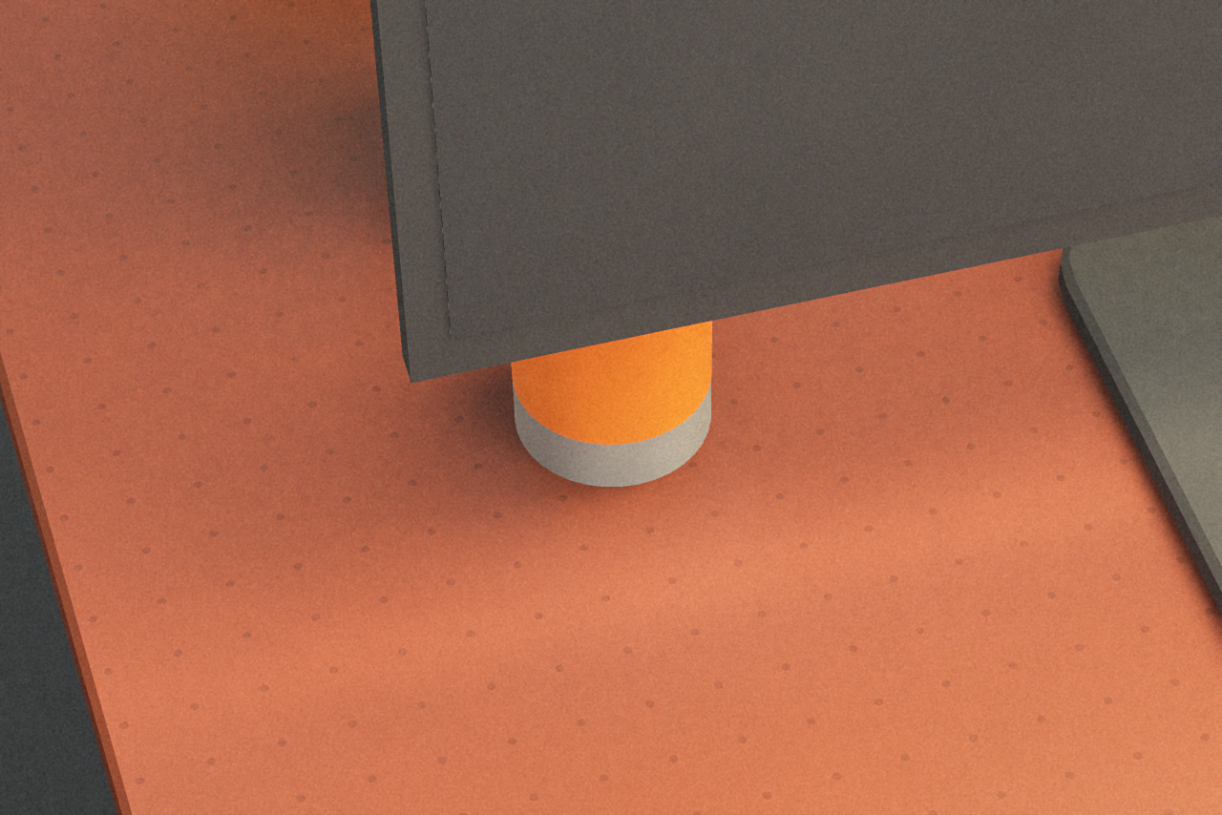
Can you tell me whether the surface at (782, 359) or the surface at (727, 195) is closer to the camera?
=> the surface at (727, 195)
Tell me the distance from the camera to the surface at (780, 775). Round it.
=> 75 cm
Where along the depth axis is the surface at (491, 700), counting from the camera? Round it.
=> 77 cm
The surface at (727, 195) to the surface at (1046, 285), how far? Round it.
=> 18 cm
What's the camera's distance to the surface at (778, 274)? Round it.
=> 72 cm
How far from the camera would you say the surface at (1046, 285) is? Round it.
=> 85 cm
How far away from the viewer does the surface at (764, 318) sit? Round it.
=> 85 cm
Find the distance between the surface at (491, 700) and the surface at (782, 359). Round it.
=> 12 cm
